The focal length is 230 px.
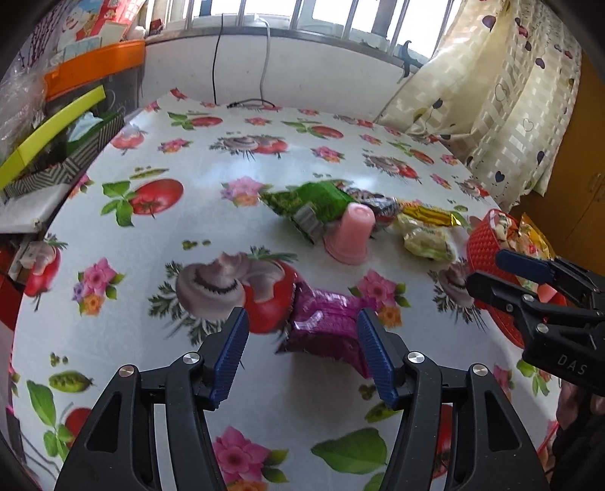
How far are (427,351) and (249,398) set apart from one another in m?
0.142

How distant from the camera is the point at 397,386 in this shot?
6.6 cm

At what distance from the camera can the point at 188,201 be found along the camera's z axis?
21.8 centimetres

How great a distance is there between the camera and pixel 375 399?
0.131 metres

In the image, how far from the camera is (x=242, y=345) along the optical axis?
10.2cm

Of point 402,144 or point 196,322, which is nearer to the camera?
point 196,322

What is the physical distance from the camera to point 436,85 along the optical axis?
0.432 m

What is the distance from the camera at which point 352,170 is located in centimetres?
32.2

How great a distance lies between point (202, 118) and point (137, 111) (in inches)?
10.92

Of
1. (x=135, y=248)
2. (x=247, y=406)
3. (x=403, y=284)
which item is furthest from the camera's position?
(x=403, y=284)

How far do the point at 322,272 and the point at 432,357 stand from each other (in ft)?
0.396

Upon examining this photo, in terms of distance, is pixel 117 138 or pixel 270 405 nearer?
pixel 270 405

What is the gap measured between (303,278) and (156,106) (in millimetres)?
462

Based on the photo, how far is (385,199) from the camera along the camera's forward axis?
232 mm

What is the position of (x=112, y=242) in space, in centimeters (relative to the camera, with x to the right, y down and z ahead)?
(-17.7, -1.1, 16.6)

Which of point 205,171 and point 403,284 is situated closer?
point 403,284

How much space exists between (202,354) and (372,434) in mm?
123

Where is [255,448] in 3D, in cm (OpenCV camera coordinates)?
(-2.7, 11.5, 10.0)

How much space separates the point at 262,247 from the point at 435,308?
0.559ft

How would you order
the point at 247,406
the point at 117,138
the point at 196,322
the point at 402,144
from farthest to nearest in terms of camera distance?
the point at 402,144 → the point at 117,138 → the point at 196,322 → the point at 247,406

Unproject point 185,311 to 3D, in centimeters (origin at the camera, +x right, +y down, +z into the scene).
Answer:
(-8.2, 4.1, 14.7)

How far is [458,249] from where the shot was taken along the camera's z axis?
10.08 inches

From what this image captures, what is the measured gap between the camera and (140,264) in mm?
160
